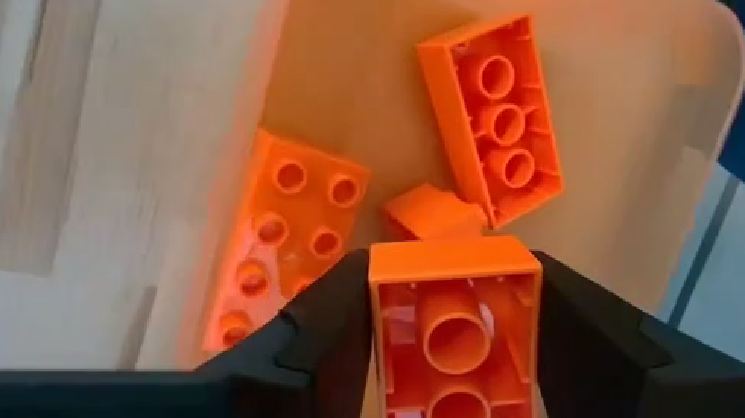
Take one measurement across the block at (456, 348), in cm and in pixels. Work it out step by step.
Real size: about 2.9 cm
Edges: (377, 348), (535, 348)
Apparent size = 535 - 377 = 158 px
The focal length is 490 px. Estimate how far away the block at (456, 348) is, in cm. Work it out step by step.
Distance from the camera = focal length * real size / apparent size = 490 * 2.9 / 158 = 9.0 cm
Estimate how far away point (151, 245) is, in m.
0.149
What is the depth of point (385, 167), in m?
0.174
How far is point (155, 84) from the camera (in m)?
0.138
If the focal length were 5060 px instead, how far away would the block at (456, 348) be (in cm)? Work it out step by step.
Distance from the camera = focal length * real size / apparent size = 5060 * 2.9 / 158 = 92.9 cm
